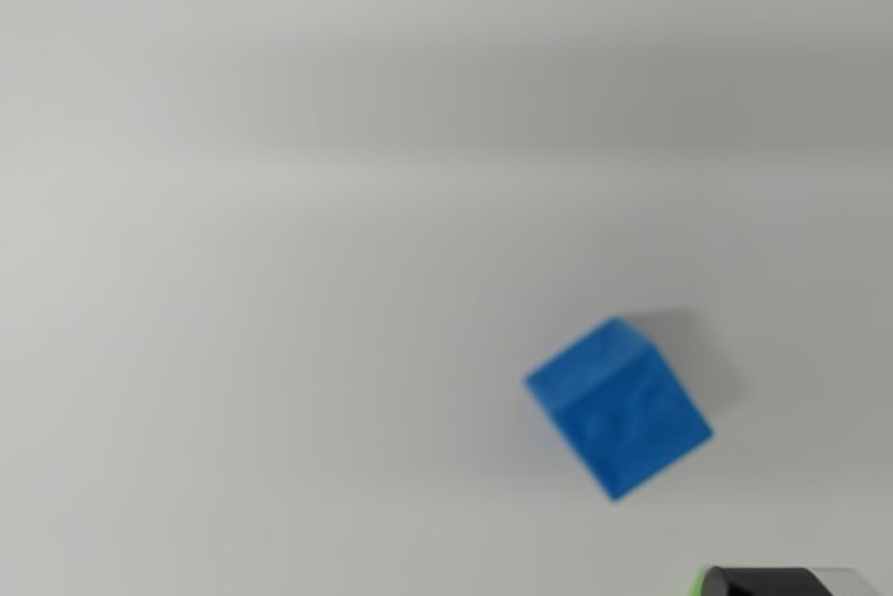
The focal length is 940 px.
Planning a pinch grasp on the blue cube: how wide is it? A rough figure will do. 55 mm.
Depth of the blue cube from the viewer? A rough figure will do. 420 mm.
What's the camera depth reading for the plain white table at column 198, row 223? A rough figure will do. 445 mm.
